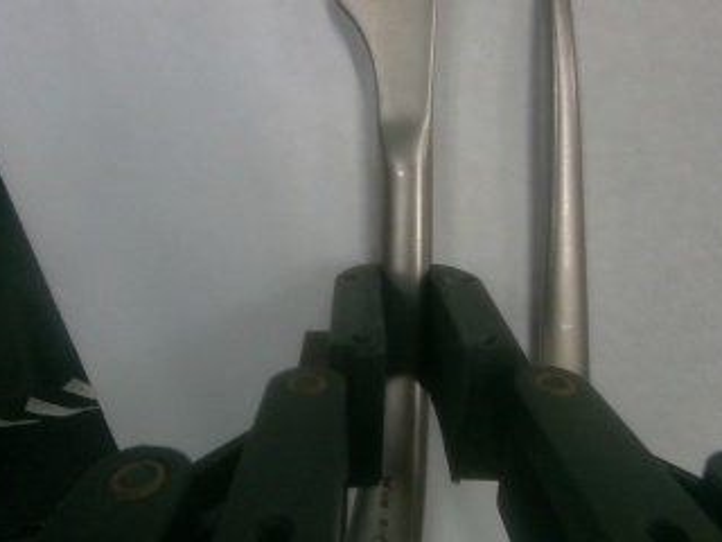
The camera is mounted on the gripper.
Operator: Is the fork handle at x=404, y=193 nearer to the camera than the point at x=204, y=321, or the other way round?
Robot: fork handle at x=404, y=193
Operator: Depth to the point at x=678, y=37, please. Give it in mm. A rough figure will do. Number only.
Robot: 107
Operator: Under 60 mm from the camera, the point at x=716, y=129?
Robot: no
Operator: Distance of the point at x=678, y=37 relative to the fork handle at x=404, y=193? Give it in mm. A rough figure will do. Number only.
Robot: 74
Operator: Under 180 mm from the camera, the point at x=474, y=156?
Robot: yes
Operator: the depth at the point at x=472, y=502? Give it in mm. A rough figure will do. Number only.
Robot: 112
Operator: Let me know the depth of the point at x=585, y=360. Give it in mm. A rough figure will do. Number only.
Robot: 116
